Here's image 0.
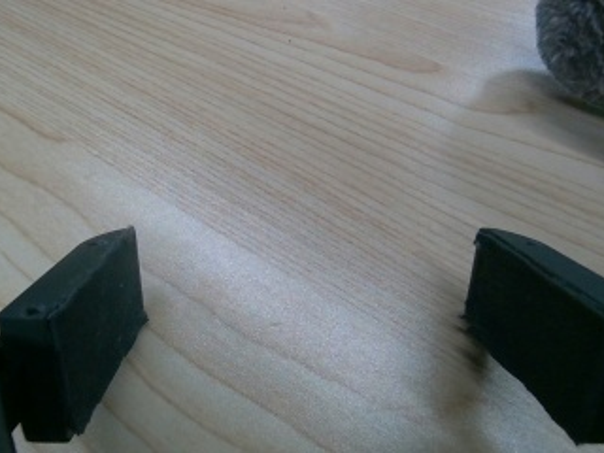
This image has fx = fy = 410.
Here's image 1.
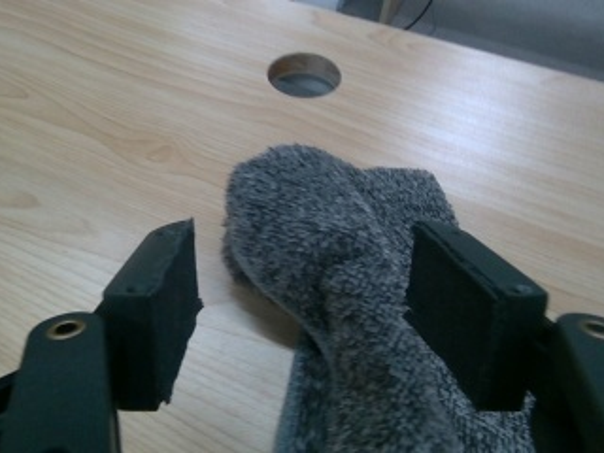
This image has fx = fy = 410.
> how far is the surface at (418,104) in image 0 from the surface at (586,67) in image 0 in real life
approx. 0.046 meters
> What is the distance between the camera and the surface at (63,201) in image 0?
approx. 0.111 meters
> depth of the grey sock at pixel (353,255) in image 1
approx. 0.139 meters
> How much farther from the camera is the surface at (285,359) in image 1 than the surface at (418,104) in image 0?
0.032 meters
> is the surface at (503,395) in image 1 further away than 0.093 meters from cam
no
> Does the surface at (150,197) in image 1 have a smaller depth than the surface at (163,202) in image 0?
no
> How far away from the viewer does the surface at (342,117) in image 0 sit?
approx. 0.132 meters
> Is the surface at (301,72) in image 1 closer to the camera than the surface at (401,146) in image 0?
no
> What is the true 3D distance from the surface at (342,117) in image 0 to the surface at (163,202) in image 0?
approx. 0.062 meters
